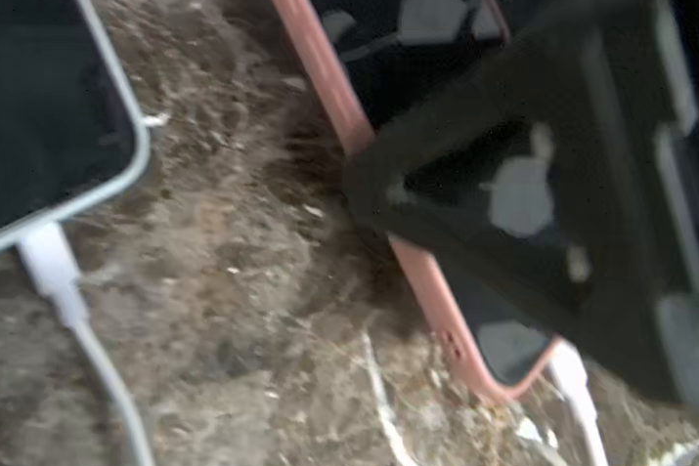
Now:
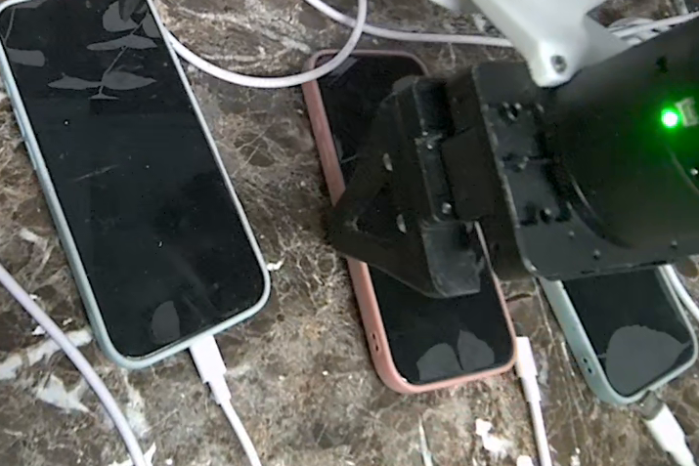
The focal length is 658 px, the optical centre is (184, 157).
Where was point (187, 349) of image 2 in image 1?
[13, 244]
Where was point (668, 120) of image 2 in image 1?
moved
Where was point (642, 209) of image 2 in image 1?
moved
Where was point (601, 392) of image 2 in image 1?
hidden
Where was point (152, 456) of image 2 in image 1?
out of view
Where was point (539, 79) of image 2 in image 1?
moved
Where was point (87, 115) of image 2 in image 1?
out of view
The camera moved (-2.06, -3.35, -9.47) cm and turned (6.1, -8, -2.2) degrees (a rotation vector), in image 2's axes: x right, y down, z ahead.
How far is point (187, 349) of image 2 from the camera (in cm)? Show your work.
Same point in image 1: (13, 244)
Lens distortion: small, but non-square pixels can throw off triangulation
Depth ≈ 25.7 cm
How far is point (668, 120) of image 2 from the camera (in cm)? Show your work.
Same point in image 1: it moved, so can't triangulate
Depth ≈ 17.0 cm
